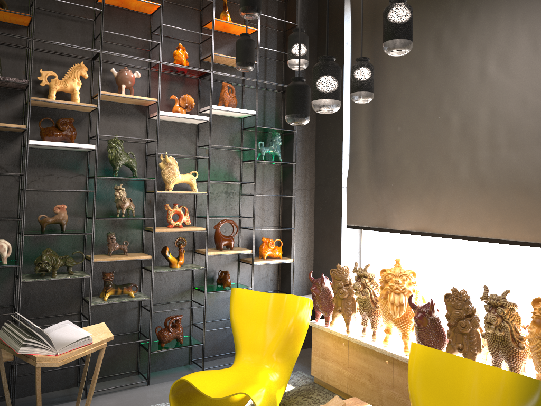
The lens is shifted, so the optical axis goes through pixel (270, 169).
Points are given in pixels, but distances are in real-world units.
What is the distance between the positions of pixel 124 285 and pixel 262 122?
213cm

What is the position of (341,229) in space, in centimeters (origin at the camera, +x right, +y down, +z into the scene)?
(71, 61, 470)

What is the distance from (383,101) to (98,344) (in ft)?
10.1

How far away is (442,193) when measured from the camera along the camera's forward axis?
373 centimetres

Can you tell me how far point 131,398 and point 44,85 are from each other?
2.54m

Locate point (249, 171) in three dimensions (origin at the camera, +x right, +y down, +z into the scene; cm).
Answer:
(-22, 2, 483)

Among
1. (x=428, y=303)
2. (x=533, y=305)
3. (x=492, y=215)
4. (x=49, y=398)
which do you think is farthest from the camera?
(x=49, y=398)

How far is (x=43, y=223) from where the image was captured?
359cm

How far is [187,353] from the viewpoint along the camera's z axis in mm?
4391

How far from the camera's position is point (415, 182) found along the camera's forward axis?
394cm

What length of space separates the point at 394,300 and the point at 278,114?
2.51 m

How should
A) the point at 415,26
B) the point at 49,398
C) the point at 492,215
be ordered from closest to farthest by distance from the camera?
the point at 492,215 < the point at 49,398 < the point at 415,26

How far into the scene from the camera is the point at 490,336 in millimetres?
2730

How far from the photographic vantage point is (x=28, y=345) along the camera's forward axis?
2.90 meters

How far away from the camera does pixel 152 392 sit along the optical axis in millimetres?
3773

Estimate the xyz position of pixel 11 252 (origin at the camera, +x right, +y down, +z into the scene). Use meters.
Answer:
(-2.00, 0.64, 3.62)

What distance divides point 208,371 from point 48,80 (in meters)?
2.59

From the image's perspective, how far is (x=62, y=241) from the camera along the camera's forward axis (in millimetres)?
3824

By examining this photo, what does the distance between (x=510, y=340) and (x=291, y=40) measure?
2092mm

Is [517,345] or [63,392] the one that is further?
[63,392]

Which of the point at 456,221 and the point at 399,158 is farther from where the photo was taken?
the point at 399,158

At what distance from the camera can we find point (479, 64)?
11.6ft

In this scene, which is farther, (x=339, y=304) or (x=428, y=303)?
(x=339, y=304)
